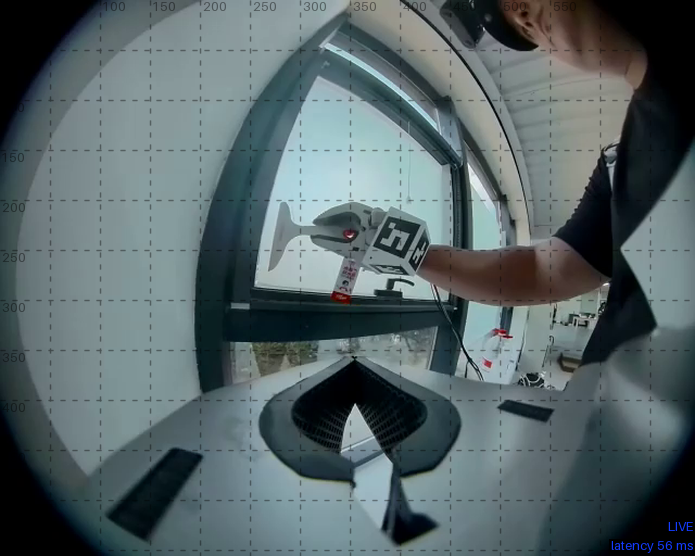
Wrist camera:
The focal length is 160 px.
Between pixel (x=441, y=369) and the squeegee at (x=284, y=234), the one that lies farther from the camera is pixel (x=441, y=369).
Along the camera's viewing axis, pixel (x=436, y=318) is 62.9 cm out.
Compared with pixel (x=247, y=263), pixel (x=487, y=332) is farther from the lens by 108.3 cm.
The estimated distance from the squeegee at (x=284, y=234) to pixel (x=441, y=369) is 93.4 cm.
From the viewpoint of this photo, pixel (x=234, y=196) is 21.6 cm away.
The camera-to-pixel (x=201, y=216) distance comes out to 18.3 cm.
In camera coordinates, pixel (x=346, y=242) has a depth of 28.0 cm.
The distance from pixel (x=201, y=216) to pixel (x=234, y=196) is 6.0 cm.
